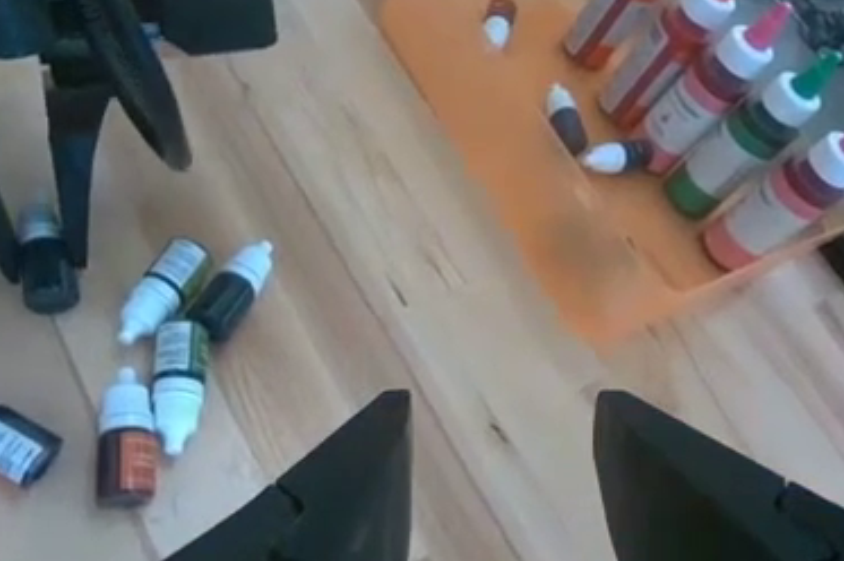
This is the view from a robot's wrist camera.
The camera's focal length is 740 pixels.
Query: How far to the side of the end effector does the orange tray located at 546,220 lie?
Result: 1.7 in right.
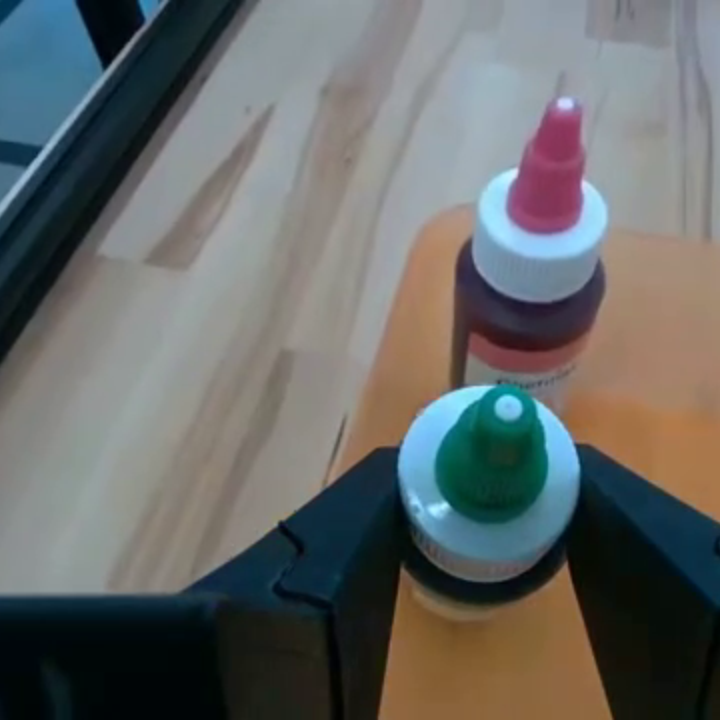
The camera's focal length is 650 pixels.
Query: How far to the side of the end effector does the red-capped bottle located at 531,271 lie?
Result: 0.4 in right.
